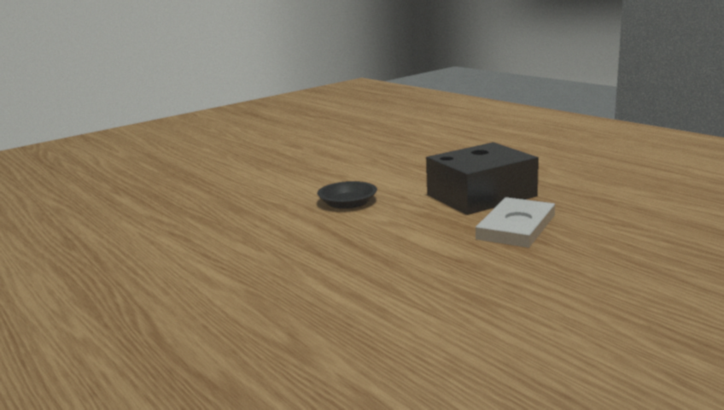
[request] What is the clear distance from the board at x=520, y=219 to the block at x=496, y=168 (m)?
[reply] 0.007 m
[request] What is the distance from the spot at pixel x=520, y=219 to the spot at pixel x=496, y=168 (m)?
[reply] 0.062 m
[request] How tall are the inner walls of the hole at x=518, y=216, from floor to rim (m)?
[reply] 0.004 m
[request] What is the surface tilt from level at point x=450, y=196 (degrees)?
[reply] 90 deg
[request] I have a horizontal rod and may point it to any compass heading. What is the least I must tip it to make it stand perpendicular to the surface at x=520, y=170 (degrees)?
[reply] 0 deg
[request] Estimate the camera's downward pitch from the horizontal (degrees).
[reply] 21 deg
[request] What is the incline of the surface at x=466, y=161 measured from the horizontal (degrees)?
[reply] 0 deg
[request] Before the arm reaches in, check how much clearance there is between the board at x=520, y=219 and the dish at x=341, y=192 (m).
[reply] 0.121 m
